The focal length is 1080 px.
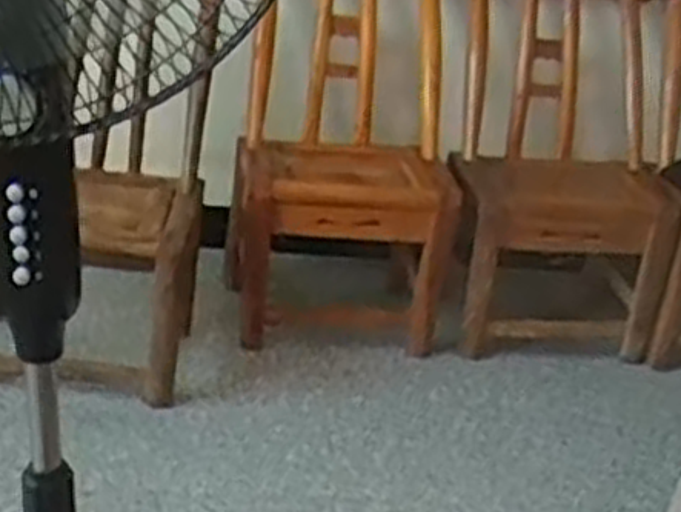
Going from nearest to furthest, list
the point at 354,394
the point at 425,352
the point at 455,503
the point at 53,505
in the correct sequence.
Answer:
the point at 53,505 → the point at 455,503 → the point at 354,394 → the point at 425,352

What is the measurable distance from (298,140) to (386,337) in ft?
1.30

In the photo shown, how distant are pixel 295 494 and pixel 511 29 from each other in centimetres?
91.2

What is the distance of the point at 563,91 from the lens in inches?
79.56

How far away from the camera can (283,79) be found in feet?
6.32

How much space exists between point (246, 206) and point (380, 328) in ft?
1.14

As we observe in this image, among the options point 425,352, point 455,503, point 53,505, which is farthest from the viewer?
point 425,352

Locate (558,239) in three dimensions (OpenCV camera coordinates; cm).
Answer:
(37.1, -2.8, 186.4)

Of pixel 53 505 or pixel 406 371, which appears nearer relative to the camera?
pixel 53 505

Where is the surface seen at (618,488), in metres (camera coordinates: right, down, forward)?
(0.409, 0.342, 1.608)

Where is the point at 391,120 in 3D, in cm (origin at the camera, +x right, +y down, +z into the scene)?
(9.4, -25.4, 204.5)

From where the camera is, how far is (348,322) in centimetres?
188.9

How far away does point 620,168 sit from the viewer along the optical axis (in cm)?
192.0

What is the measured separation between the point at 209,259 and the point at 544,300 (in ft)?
2.35

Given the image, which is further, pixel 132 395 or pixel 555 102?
pixel 555 102

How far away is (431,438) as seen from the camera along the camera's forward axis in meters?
1.66

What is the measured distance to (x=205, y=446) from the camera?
5.178 feet

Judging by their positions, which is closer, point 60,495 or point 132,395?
point 60,495

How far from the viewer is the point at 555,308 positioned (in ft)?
7.49

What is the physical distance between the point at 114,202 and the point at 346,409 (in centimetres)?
48.7

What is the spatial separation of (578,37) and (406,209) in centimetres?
49.5

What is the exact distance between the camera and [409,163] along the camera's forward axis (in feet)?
6.16

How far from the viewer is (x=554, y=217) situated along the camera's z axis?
1.85 m
